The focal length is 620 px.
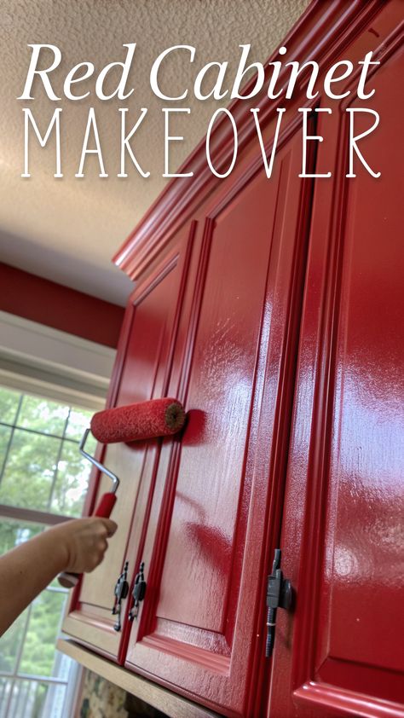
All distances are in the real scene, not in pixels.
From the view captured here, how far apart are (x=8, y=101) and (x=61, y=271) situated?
2.67ft

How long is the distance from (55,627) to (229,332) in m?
1.47

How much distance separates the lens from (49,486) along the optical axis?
7.13ft

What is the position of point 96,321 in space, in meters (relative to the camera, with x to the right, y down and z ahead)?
(-0.39, -0.14, 2.31)

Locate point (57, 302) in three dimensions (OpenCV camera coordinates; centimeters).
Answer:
(-52, -21, 225)

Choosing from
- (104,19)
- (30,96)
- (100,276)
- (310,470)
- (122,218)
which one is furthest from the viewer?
(100,276)

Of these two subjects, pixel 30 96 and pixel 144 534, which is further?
pixel 30 96

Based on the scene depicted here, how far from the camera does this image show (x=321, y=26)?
97cm

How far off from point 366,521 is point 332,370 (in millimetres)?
196

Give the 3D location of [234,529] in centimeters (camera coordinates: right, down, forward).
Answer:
(5, 24, 88)

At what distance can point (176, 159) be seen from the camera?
156cm

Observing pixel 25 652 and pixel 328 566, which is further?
pixel 25 652

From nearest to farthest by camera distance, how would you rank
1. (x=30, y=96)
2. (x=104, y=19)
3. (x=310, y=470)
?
(x=310, y=470) → (x=104, y=19) → (x=30, y=96)

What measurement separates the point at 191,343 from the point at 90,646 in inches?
26.8

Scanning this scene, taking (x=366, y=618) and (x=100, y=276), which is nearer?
(x=366, y=618)

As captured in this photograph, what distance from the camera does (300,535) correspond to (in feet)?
2.41

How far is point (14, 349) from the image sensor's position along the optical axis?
2.11 metres

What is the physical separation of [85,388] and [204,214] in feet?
3.71

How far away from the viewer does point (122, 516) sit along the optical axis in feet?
4.38

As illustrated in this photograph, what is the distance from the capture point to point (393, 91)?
0.83m

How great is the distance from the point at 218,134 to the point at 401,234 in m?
0.65

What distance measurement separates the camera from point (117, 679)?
1117mm

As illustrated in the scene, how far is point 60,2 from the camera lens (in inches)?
45.8
